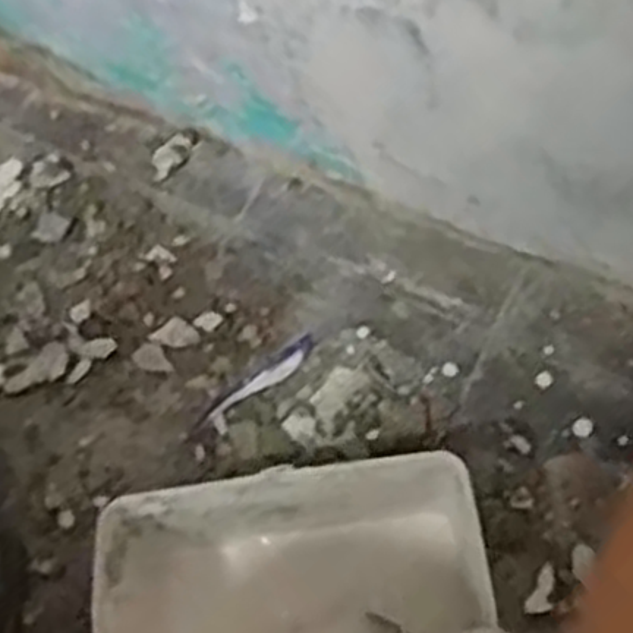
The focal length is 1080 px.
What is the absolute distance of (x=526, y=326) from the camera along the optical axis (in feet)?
2.943

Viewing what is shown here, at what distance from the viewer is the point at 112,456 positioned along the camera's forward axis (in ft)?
2.908

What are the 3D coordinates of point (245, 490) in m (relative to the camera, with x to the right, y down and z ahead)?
(-0.045, 0.113, 0.734)

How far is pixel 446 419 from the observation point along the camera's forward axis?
2.823 ft

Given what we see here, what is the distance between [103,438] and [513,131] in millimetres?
405

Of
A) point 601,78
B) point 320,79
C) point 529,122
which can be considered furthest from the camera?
point 320,79

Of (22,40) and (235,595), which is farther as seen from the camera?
(22,40)

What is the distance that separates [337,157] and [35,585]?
407 mm

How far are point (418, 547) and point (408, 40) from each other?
1.194 ft

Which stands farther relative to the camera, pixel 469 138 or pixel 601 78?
pixel 469 138

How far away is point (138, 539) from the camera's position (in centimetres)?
77.3

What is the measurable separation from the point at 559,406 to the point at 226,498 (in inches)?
11.21

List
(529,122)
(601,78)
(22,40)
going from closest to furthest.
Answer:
(601,78) → (529,122) → (22,40)

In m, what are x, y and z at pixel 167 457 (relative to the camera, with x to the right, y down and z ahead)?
(-0.113, 0.108, 0.877)

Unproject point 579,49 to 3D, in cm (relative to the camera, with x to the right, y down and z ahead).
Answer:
(16.6, -17.0, 65.8)

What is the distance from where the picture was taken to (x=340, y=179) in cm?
96.3

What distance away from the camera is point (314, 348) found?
0.897 m

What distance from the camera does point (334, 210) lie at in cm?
95.9

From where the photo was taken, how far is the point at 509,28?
0.672 meters

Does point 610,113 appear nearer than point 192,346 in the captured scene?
Yes

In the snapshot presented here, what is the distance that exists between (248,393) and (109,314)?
0.452ft

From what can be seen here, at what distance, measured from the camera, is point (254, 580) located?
0.797 metres

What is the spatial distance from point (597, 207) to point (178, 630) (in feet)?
1.386
